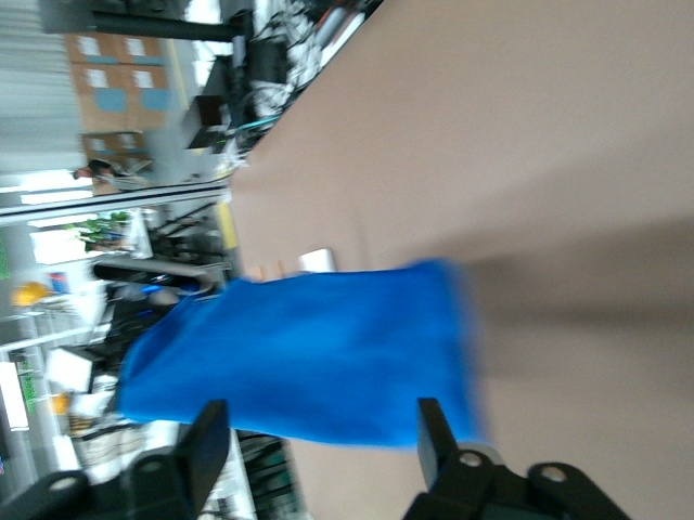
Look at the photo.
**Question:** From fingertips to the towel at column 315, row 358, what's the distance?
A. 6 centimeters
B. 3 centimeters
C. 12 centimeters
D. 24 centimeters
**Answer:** C

